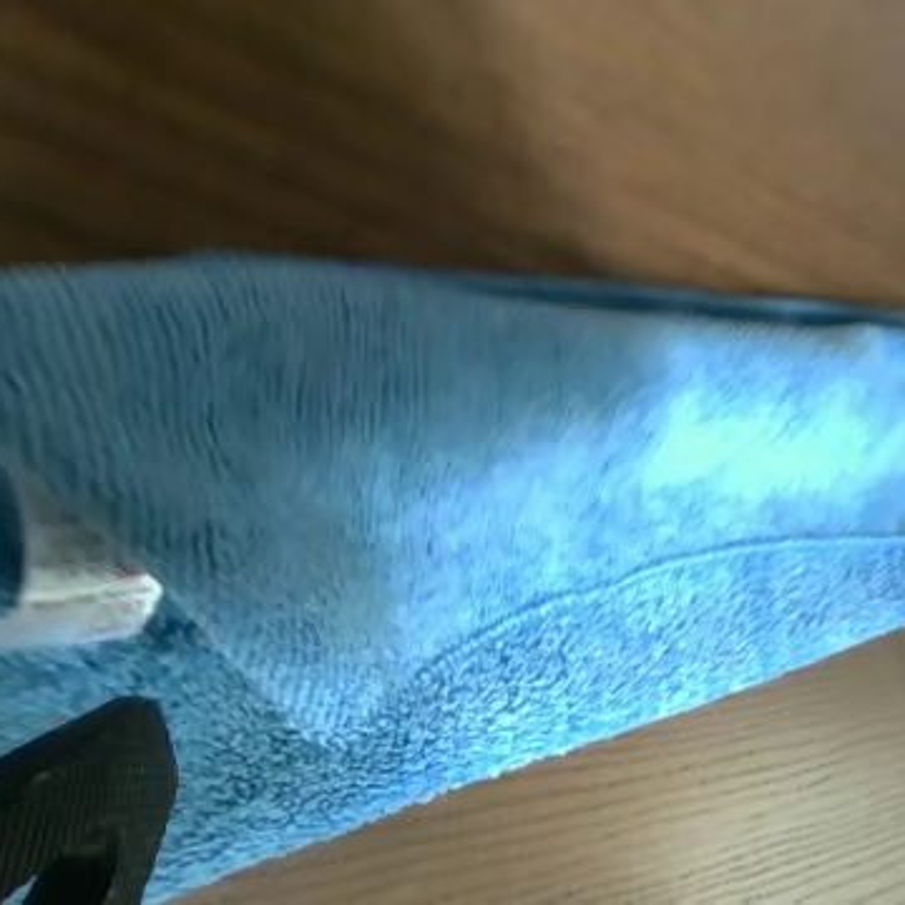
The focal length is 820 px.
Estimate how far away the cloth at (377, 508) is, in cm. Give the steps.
Real size ≈ 10.2 cm
Opposite edges: (374, 268), (381, 813)
Size in the image = √((381 − 374)² + (813 − 268)²) = 545 px
Depth = focal length × real size ÷ size in the image = 820 × 10.2 ÷ 545 = 15.3 cm
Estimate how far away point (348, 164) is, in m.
0.165
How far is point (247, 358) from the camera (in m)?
0.124
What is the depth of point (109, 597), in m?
0.113
